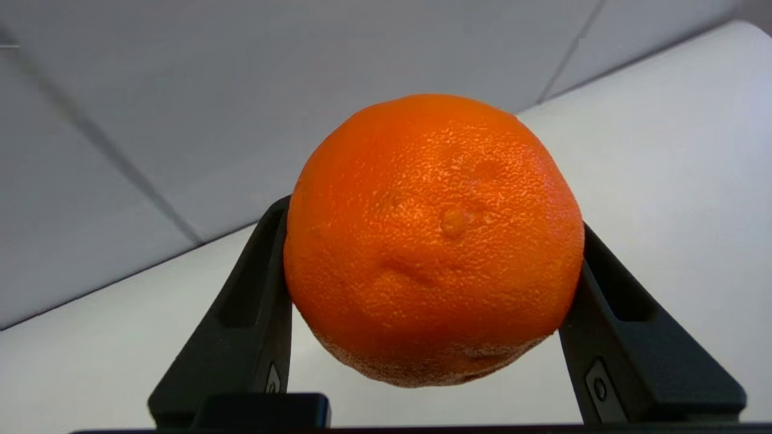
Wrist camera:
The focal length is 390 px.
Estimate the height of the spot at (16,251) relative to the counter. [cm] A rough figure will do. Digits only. 9
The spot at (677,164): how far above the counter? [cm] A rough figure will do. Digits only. 0
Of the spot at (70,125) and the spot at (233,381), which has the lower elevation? spot at (70,125)
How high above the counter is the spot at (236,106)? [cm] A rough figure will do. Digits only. 15
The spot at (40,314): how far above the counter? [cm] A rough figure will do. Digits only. 0
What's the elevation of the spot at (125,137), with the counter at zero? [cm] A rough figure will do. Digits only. 16
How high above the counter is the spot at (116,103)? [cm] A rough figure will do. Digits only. 18
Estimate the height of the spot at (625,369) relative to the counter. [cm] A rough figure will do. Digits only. 28
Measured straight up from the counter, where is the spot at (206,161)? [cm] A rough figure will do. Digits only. 11
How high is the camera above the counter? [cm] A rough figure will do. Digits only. 35
